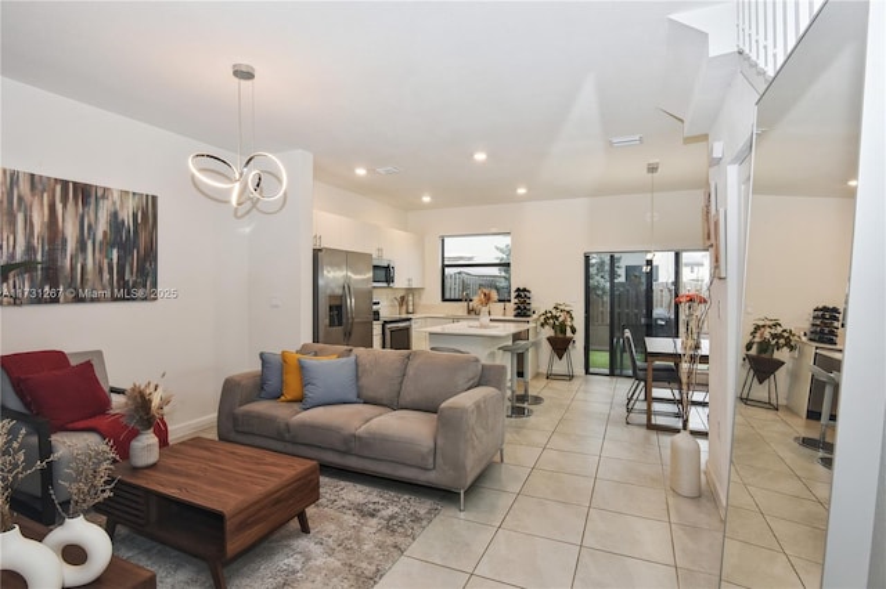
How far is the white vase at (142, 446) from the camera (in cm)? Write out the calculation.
Edge pixels: (144, 430), (144, 467)
Real span ≈ 19.6 cm
Span in the image = 467 - 430 = 37 px
Focal length ≈ 440 px
Distance = focal length × real span / span in the image = 440 × 19.6 / 37 = 233.1 cm
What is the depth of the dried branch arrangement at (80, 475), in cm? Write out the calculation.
Edge pixels: (84, 443), (84, 515)
Real span ≈ 24.5 cm
Span in the image = 515 - 443 = 72 px
Distance = focal length × real span / span in the image = 440 × 24.5 / 72 = 149.7 cm
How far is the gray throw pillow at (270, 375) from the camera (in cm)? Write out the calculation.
Edge pixels: (270, 351), (271, 399)
Real span ≈ 39.3 cm
Span in the image = √((271 - 270)² + (399 - 351)²) = 48 px
Distance = focal length × real span / span in the image = 440 × 39.3 / 48 = 360.2 cm
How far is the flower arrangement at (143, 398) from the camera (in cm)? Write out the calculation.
Edge pixels: (116, 412), (171, 394)
Real span ≈ 30.1 cm
Span in the image = √((171 - 116)² + (412 - 394)²) = 58 px
Distance = focal length × real span / span in the image = 440 × 30.1 / 58 = 228.3 cm
